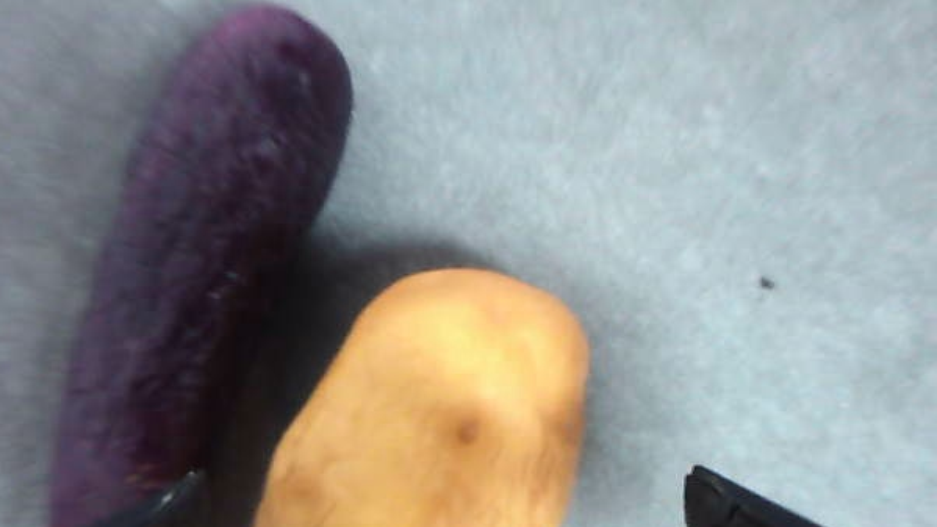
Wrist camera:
Q: Measuring horizontal pixel position from the image's left edge, is the potato seen at (410, 516) farther from that edge than the purple eggplant seen at (240, 149)?
A: yes
Q: Trimming the image upward from its lower edge, which of the potato seen at (410, 516) or the purple eggplant seen at (240, 149) is the first to be trimmed off?
A: the potato
Q: To separate the purple eggplant seen at (240, 149) from the potato seen at (410, 516) by inserting the gripper between them, on which side of the purple eggplant seen at (240, 149) does it enter in the image, left or right?
A: right
